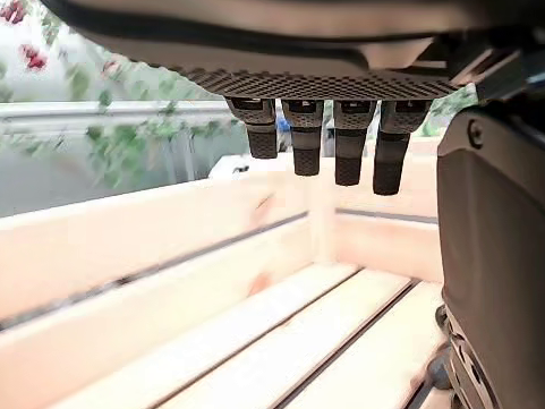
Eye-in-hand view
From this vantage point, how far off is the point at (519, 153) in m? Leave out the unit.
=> 0.057
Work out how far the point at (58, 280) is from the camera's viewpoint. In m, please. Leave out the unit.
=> 0.261
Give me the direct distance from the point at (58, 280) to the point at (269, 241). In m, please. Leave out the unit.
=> 0.188
